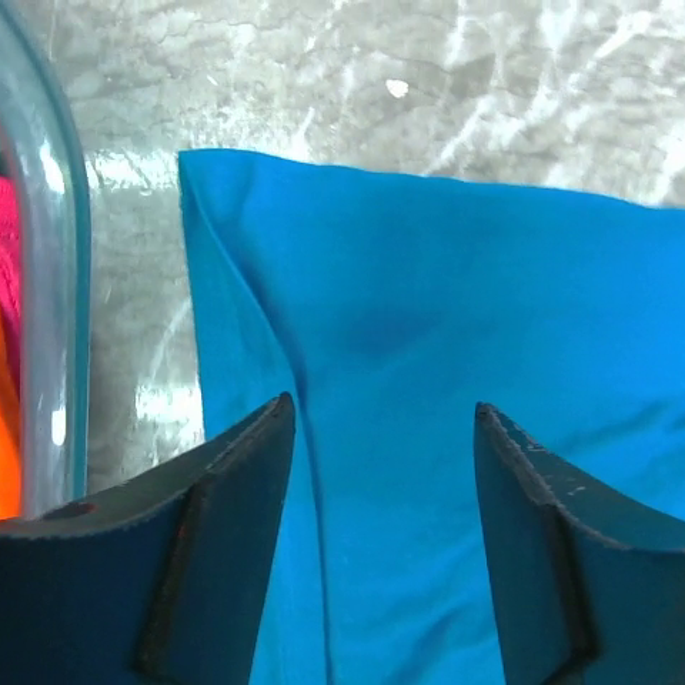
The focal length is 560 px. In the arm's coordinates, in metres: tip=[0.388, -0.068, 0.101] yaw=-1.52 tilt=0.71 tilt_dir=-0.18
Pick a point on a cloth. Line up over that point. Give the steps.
Cloth: pixel (678, 348)
Where the gripper would land: (352, 349)
Gap right in the picture ≈ 0.150 m
Gap up in the picture ≈ -0.004 m
Picture right, in the arm's axes = (cos(yaw), sin(yaw)) = (cos(-1.52), sin(-1.52)) = (0.051, -0.999)
Picture up, in the arm's axes = (-sin(yaw), cos(yaw)) = (0.999, 0.051)
Move = gap right × picture right + gap up × picture up = 0.150 × (0.051, -0.999) + (-0.004) × (0.999, 0.051) = (0.004, -0.150) m
Goal = tip + move = (0.388, -0.068) + (0.004, -0.150) = (0.392, -0.218) m
Distance to move = √(0.004² + (-0.150)²) = 0.150 m
Lined up to begin with (within 0.02 m)? 0.150 ≥ 0.02, so no
